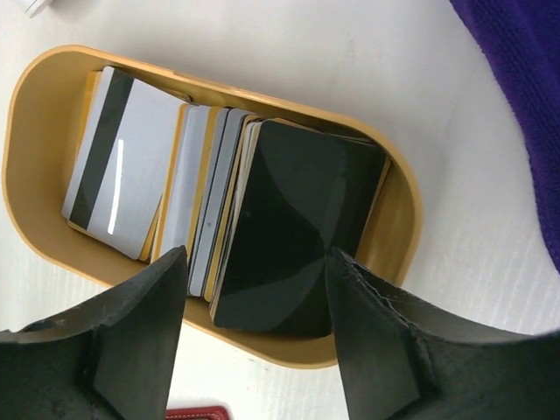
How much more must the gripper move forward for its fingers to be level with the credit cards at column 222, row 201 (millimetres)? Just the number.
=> 24
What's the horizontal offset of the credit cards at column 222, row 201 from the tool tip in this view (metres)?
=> left by 0.014
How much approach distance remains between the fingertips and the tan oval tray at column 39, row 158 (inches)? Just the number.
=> 2.4
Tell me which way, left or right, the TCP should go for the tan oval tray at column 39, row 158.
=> left
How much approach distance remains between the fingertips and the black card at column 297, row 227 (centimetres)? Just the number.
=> 0.9
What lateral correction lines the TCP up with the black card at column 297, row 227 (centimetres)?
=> right by 1.7
